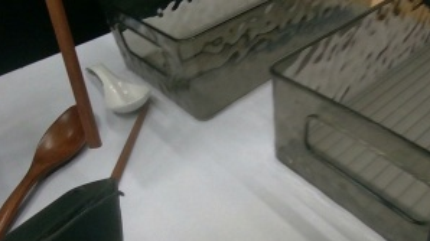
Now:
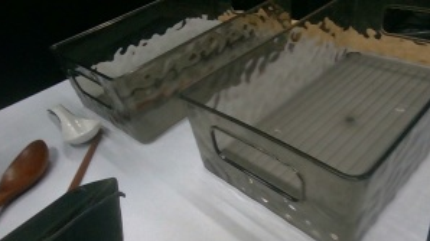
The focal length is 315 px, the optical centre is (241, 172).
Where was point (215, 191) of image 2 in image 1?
[290, 189]
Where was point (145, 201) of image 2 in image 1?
[205, 191]
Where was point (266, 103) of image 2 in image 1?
[349, 86]
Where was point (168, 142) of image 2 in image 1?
[228, 121]
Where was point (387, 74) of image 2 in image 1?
out of view
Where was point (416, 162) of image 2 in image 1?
out of view
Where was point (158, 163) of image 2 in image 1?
[218, 146]
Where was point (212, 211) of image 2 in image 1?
[289, 214]
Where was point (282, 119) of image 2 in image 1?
[365, 107]
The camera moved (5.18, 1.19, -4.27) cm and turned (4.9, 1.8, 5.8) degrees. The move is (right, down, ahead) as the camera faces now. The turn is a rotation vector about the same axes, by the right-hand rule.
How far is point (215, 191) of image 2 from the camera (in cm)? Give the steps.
Same point in image 1: (290, 189)
Lens distortion: small
With the camera's turn undone = (290, 189) rotated by (-4.9, -1.8, -5.8) degrees = (283, 211)
Parallax in x = 283 − 215 = 68 px
Pixels from centre = 283 − 241 = 42 px
Depth = (focal length × move right − pixels from centre × move ahead) ÷ parallax = (315 × 5.18 − 42 × (-4.27)) ÷ 68 = (1631.7 − (-179.34)) ÷ 68 = 1811.04 ÷ 68 = 26.6 cm
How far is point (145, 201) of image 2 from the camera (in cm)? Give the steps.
Same point in image 1: (205, 191)
Lens distortion: small
With the camera's turn undone = (205, 191) rotated by (-4.9, -1.8, -5.8) degrees = (198, 222)
Parallax in x = 198 − 145 = 53 px
Pixels from centre = 198 − 241 = -43 px
Depth = (focal length × move right − pixels from centre × move ahead) ÷ parallax = (315 × 5.18 − (-43) × (-4.27)) ÷ 53 = (1631.7 − 183.61) ÷ 53 = 1448.09 ÷ 53 = 27.3 cm
